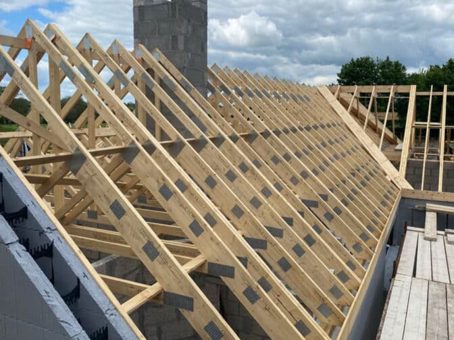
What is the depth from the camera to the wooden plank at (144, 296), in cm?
333.0
